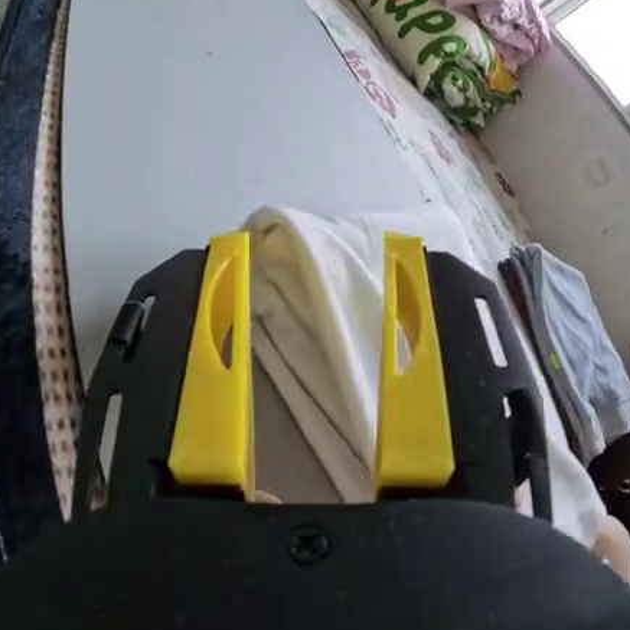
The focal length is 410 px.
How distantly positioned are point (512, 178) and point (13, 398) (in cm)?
253.8

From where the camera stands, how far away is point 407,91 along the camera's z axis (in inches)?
57.28

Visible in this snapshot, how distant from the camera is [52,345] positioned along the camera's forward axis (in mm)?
226

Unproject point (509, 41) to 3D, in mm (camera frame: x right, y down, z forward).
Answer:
(1067, -1413, 1682)

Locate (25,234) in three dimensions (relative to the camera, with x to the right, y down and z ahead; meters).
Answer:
(-0.198, -0.045, 0.232)

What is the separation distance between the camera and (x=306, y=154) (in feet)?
1.678

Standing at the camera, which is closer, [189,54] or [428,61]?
[189,54]

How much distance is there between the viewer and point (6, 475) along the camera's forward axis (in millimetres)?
179

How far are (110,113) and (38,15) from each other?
0.161 meters

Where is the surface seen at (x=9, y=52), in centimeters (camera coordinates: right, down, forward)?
(-28.4, -22.0, 25.1)

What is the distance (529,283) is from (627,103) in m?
2.052

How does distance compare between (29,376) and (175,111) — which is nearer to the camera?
(29,376)

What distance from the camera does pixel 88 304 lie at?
0.800 feet

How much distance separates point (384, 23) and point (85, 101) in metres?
1.867

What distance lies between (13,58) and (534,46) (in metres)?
2.477

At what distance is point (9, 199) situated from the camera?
0.748 ft

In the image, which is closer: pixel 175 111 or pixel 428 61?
pixel 175 111

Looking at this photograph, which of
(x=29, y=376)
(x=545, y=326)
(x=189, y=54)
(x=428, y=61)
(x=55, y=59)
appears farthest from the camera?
(x=428, y=61)

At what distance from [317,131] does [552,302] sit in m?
0.859

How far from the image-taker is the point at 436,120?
1.627 m

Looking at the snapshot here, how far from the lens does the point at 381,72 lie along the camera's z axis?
126.1 centimetres

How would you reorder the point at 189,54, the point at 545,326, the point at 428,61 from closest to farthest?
1. the point at 189,54
2. the point at 545,326
3. the point at 428,61

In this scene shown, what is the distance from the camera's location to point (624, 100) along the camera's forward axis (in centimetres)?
190.1
